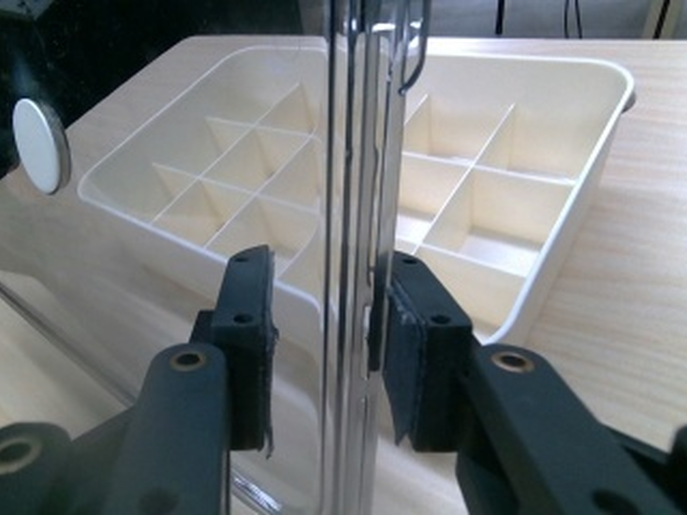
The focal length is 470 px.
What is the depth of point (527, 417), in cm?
5.8
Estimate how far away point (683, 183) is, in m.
0.270
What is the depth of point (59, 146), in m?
0.195
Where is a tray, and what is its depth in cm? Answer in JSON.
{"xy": [469, 194], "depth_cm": 26.8}
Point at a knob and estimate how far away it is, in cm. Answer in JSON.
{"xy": [41, 144], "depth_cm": 20.2}
